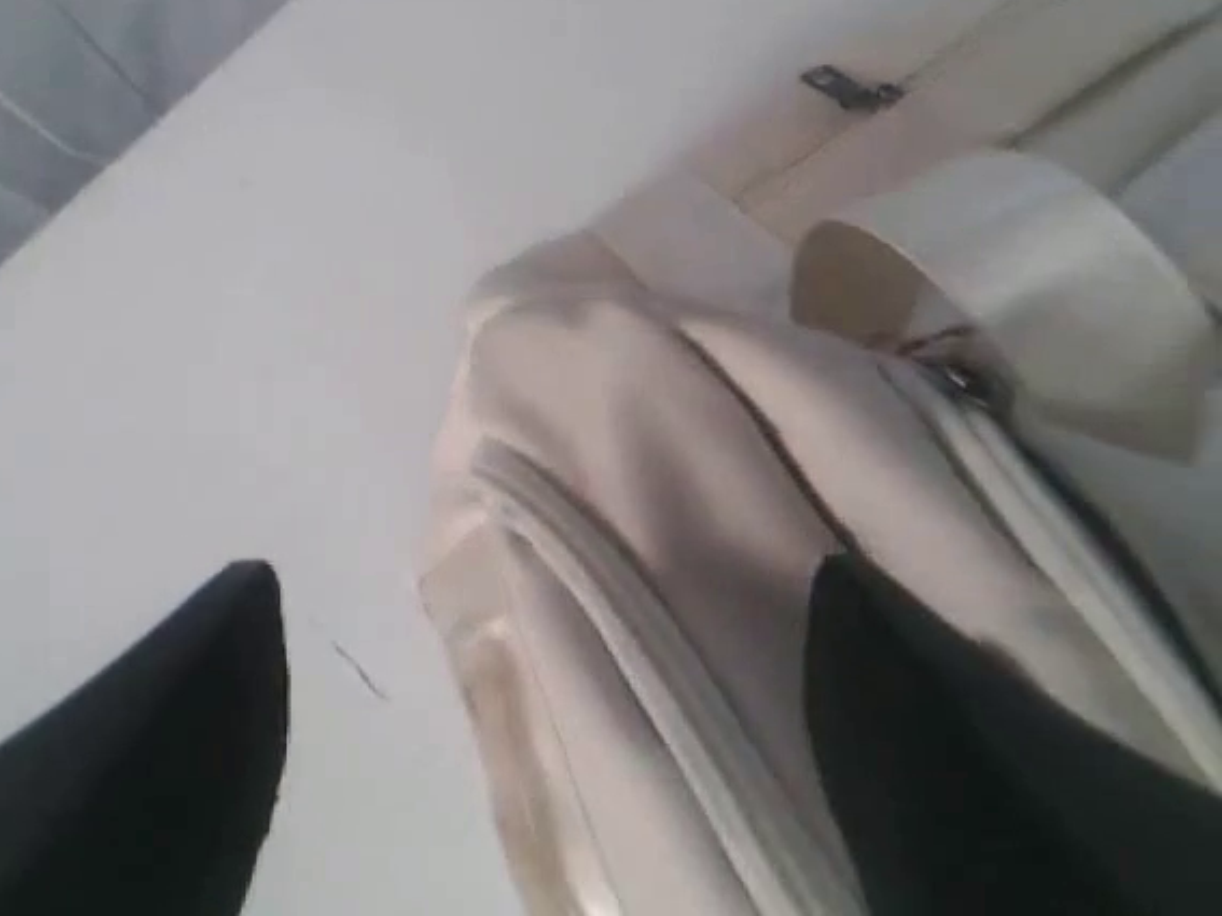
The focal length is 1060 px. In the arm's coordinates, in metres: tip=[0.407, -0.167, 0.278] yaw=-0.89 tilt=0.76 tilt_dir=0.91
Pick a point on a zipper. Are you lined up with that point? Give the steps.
Zipper: at (774, 878)
Where the gripper would land, going straight down: (626, 685)
Gap right in the picture ≈ 0.022 m
Gap up in the picture ≈ -0.028 m
Picture right, in the arm's axes = (cos(yaw), sin(yaw)) = (cos(-0.89), sin(-0.89)) = (0.629, -0.777)
Picture up, in the arm's axes = (-sin(yaw), cos(yaw)) = (0.777, 0.629)
Move = gap right · picture right + gap up · picture up = 0.022 · (0.629, -0.777) + (-0.028) · (0.777, 0.629) = (-0.008, -0.035) m
Goal = tip + move = (0.407, -0.167) + (-0.008, -0.035) = (0.399, -0.202) m
Distance to move = √((-0.008)² + (-0.035)²) = 0.036 m
Lined up (within 0.02 m)? 0.036 ≥ 0.02, so no
